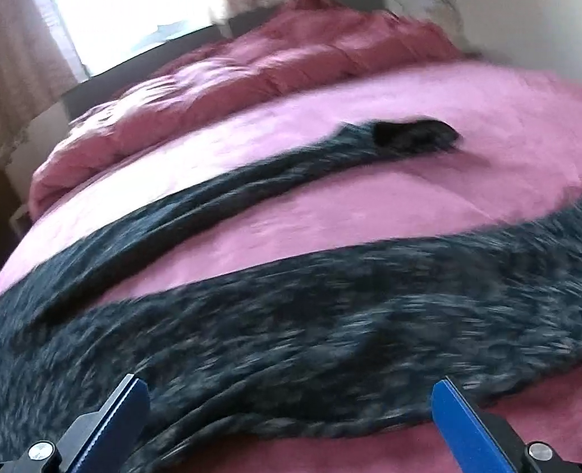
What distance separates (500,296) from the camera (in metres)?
0.212

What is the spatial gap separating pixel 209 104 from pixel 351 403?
3.710 feet

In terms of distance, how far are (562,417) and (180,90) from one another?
1.381 meters

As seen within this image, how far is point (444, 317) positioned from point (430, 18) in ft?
8.453

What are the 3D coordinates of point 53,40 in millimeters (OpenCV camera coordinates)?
(-1420, -1266, 1519)

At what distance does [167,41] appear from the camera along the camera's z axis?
5.638 ft

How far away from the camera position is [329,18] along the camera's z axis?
4.792 feet

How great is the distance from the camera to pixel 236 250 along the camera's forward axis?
354 millimetres

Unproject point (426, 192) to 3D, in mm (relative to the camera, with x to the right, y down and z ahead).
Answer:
(143, -50, 351)

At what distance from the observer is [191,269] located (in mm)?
352

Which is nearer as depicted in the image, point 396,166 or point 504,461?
point 504,461

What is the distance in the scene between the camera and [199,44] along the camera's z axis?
1.759 meters

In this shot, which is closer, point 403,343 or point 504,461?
point 504,461

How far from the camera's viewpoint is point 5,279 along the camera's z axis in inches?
24.41

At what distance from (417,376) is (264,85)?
1.146m

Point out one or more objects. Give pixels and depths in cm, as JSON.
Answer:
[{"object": "pants", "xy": [348, 323], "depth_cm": 23.4}]

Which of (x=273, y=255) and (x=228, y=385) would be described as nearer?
(x=228, y=385)

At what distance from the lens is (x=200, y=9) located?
1.751m
